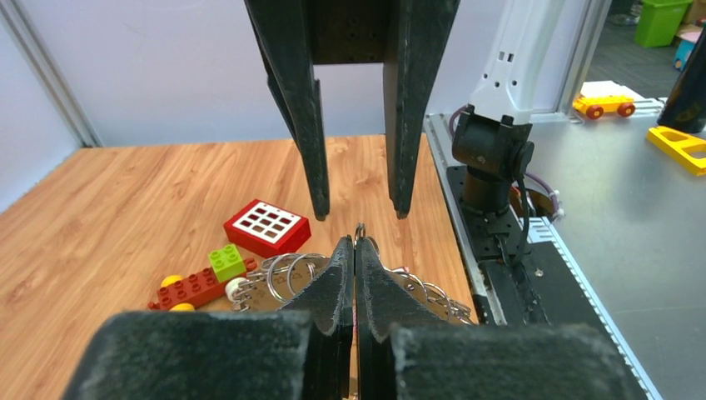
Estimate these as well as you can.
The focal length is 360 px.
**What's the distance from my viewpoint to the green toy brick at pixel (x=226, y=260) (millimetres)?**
407 mm.

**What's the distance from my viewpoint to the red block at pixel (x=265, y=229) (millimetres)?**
462 mm.

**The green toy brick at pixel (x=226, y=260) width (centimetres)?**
3 cm.

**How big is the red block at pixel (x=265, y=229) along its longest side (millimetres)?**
103 mm.

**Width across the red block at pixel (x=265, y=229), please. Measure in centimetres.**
7 cm.

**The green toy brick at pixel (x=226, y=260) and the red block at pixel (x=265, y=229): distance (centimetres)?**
7 cm.

